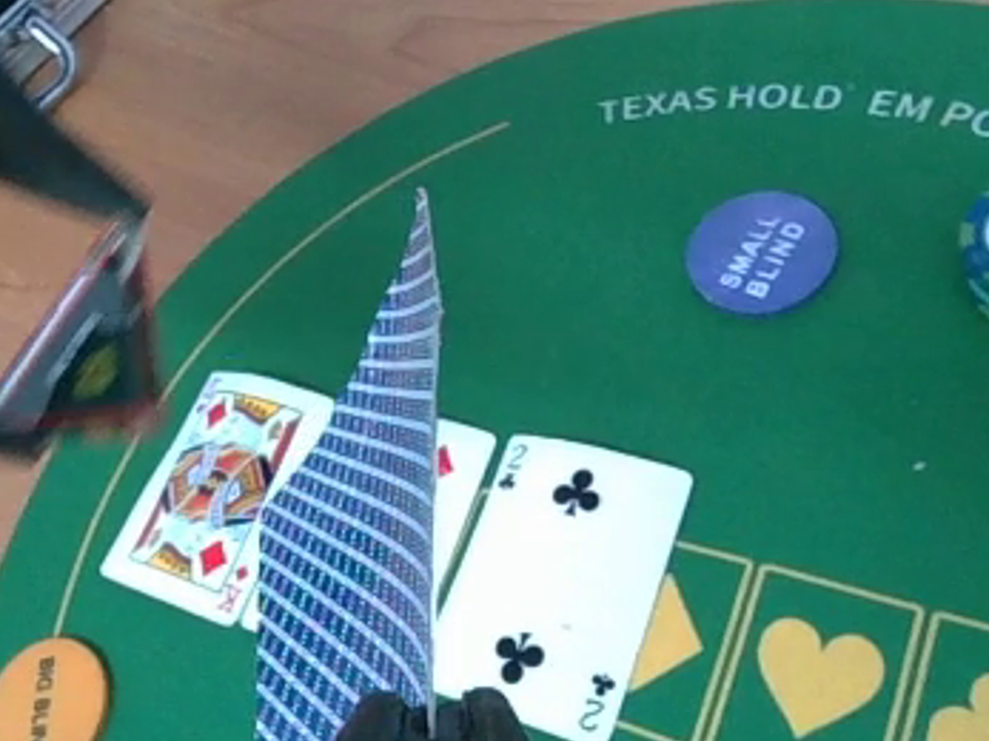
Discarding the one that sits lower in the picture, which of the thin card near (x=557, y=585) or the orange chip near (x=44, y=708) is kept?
the thin card
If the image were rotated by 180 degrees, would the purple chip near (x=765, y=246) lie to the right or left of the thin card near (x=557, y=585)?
left
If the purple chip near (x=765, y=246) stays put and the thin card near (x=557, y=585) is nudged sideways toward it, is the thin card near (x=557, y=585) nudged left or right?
right
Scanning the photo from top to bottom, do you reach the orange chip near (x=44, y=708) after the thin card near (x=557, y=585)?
yes
